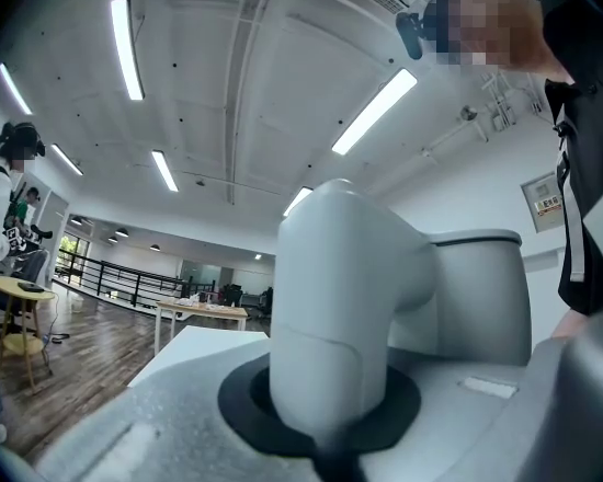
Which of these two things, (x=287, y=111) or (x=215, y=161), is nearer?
(x=287, y=111)

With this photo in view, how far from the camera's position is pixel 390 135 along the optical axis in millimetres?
1765

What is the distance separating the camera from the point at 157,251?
4314 millimetres

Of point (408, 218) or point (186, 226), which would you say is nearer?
point (408, 218)

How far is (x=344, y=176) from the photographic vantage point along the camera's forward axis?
2720 mm

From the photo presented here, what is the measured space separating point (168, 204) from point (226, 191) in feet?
5.37

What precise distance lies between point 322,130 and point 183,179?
324.5cm

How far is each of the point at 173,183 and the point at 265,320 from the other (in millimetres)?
4418

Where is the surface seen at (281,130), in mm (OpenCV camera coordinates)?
(-291, -1540, 2098)

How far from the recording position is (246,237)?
13.331ft

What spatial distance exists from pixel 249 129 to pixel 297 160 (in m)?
0.88

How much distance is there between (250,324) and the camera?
4009 mm

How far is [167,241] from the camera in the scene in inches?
174.70

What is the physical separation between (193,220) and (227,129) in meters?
2.50

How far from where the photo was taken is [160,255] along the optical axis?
4.35m

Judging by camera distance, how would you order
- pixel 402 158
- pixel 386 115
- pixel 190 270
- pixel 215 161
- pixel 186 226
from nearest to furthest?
1. pixel 386 115
2. pixel 402 158
3. pixel 215 161
4. pixel 186 226
5. pixel 190 270

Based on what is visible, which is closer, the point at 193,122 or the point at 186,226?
the point at 193,122

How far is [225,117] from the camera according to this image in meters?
1.86

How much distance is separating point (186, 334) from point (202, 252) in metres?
4.89

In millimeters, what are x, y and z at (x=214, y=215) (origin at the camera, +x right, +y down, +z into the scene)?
(-2187, -668, 3917)

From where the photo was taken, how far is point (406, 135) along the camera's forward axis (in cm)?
169.4

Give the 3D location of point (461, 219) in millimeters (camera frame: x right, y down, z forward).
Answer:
(1750, -271, 1383)

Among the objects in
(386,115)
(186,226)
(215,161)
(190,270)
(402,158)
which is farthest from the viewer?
(190,270)
